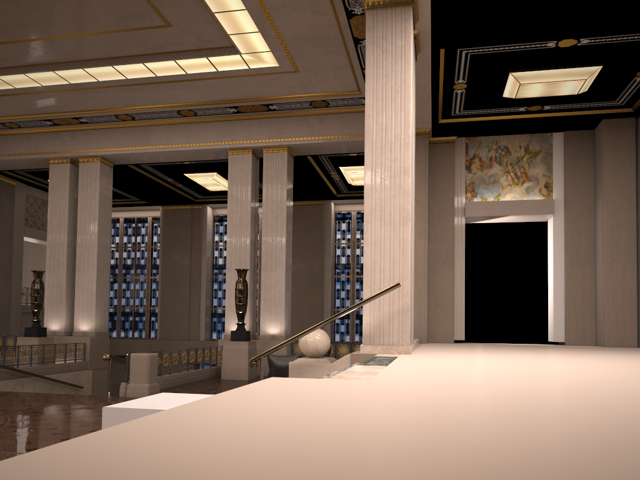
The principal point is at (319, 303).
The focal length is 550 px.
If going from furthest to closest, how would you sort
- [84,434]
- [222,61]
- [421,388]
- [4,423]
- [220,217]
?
[220,217] > [222,61] > [4,423] > [84,434] > [421,388]

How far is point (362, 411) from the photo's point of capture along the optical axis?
2600 millimetres

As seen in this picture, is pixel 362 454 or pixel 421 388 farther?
pixel 421 388

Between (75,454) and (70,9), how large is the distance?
11665mm

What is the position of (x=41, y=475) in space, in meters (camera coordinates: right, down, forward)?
(-0.73, 0.45, 1.44)

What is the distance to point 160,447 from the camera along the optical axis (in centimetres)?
179

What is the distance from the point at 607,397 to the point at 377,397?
1404 millimetres

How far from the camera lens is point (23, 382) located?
13.4m

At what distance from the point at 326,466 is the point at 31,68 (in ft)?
48.3

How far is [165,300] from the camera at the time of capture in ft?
75.9

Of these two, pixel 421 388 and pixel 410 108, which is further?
pixel 410 108

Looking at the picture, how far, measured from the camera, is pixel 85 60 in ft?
41.9

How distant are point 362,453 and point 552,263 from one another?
13504mm

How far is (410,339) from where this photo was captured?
8.42 metres

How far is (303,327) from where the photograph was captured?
21.9 m

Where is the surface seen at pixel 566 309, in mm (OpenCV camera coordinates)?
(6123, 161, 13675)

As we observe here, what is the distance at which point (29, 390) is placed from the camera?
44.6 ft

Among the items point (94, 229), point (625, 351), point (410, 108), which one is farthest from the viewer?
point (94, 229)

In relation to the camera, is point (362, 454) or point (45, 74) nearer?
point (362, 454)

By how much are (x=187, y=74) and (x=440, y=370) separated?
1086 centimetres

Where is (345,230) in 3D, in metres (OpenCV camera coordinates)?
(1.05, -2.96, 22.37)

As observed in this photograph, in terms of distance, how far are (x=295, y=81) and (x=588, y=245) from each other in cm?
827

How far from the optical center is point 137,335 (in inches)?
946
